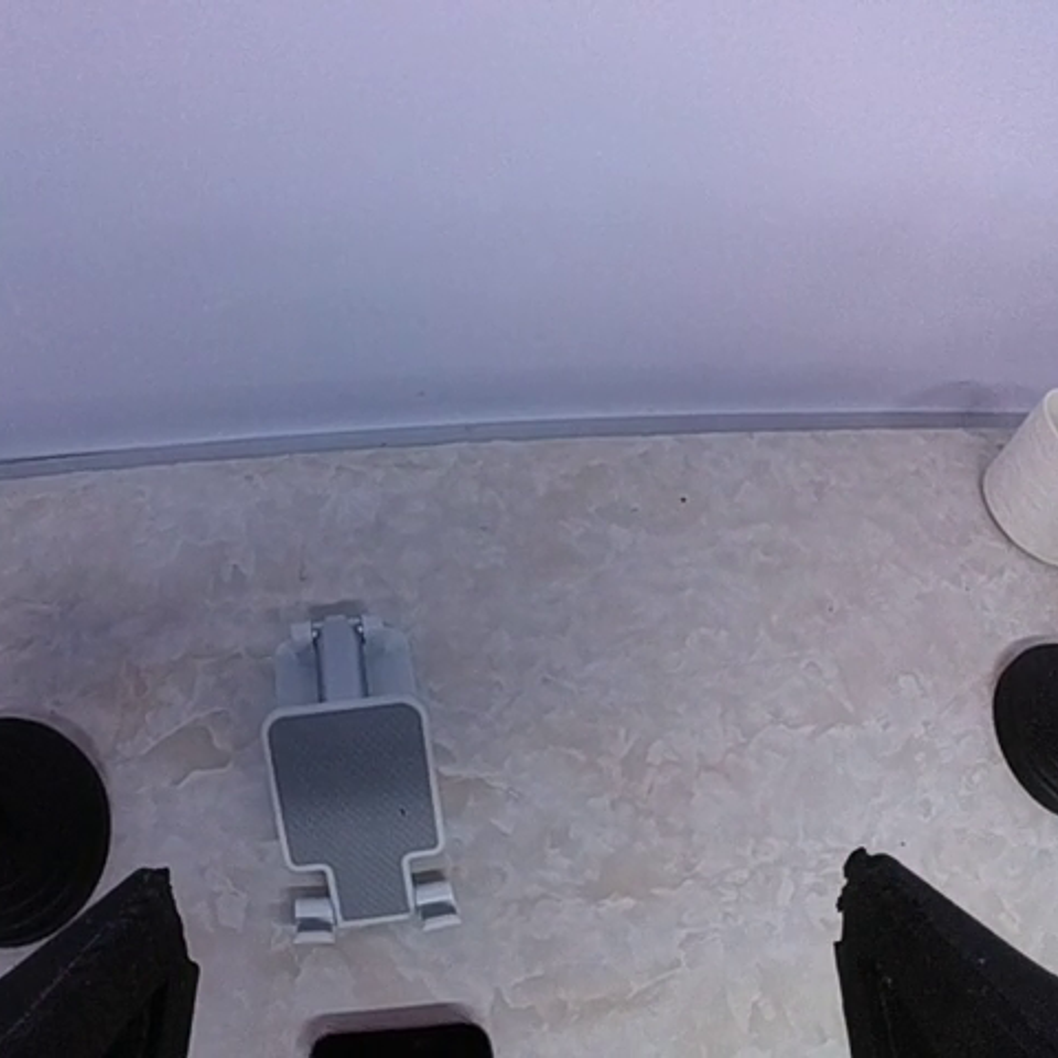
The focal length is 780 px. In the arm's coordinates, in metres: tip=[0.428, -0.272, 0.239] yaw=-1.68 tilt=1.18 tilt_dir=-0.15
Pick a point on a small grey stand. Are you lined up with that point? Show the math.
Small grey stand: at (347, 732)
Where the gripper would land if lowered vertically: (455, 1035)
Offset right in the image: about -0.045 m
Offset up in the image: about 0.109 m
Image right, in the arm's axes = (cos(yaw), sin(yaw)) = (cos(-1.68), sin(-1.68)) = (-0.109, -0.994)
Image up, in the arm's axes = (-sin(yaw), cos(yaw)) = (0.994, -0.109)
Move = offset right * image right + offset up * image up = -0.045 * (-0.109, -0.994) + 0.109 * (0.994, -0.109) = (0.113, 0.033) m
Target = tip + move = (0.428, -0.272) + (0.113, 0.033) = (0.541, -0.239) m
Distance to move = sqrt(0.113^2 + 0.033^2) = 0.118 m
Lined up (within 0.02 m)? 0.118 >= 0.02, so no
